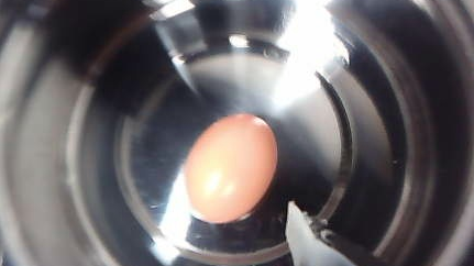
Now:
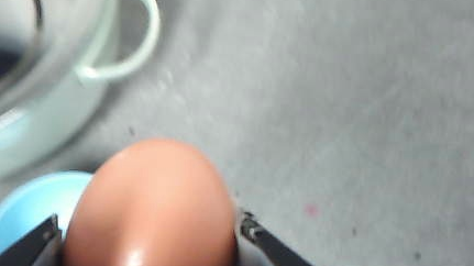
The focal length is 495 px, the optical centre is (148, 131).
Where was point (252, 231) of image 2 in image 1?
on the gripper
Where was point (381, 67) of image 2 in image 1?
out of view
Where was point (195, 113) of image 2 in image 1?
out of view
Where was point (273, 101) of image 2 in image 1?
out of view
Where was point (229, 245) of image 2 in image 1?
on the gripper
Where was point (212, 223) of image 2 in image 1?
moved
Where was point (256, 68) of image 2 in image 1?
out of view
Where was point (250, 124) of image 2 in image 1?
out of view
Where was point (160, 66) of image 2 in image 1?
out of view
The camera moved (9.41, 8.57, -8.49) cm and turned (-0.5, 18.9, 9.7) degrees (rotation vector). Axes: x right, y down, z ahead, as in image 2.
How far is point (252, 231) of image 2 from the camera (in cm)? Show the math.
In image 1: it moves with the camera, so can't triangulate
Depth by eye ≈ 11.9 cm
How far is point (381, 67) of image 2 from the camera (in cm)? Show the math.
In image 1: out of view, so can't triangulate
Depth by eye ≈ 41.6 cm
